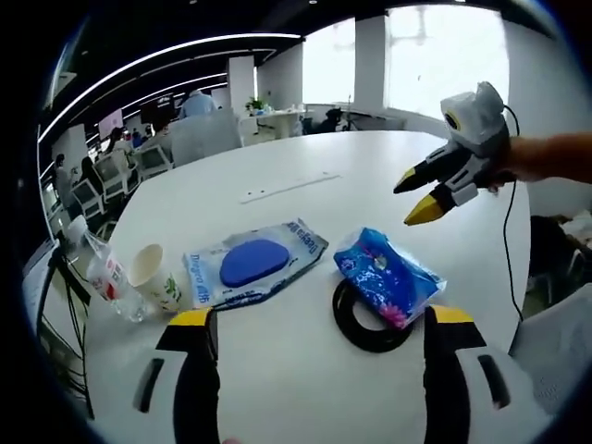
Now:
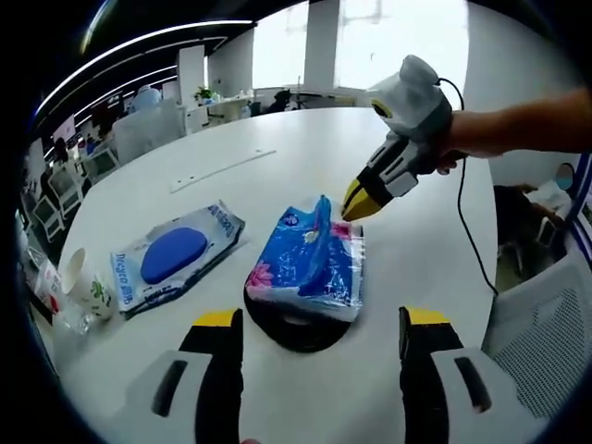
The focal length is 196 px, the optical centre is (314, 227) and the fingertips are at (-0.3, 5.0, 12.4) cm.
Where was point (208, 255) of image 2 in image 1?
[293, 268]
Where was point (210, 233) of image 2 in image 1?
[292, 248]
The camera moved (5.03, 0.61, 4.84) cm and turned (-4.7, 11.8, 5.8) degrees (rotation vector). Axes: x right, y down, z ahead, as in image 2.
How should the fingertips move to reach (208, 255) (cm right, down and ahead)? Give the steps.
In image 1: (293, 268)
Lens distortion: too large to triangulate
Estimated depth ~ 21.6 cm
Right of the camera ~ -13.1 cm
Down from the camera ~ 3.5 cm
From the fingertips = (right, down, depth) - fingertips = (-13.1, 3.5, 21.6) - (-0.3, 5.0, 12.4) = (-12.8, -1.5, 9.2) cm
Between the fingers? no
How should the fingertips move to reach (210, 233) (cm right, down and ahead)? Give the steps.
In image 1: (292, 248)
Lens distortion: too large to triangulate
Estimated depth ~ 24.6 cm
Right of the camera ~ -14.5 cm
Down from the camera ~ 0.8 cm
From the fingertips = (right, down, depth) - fingertips = (-14.5, 0.8, 24.6) - (-0.3, 5.0, 12.4) = (-14.2, -4.2, 12.2) cm
Between the fingers? no
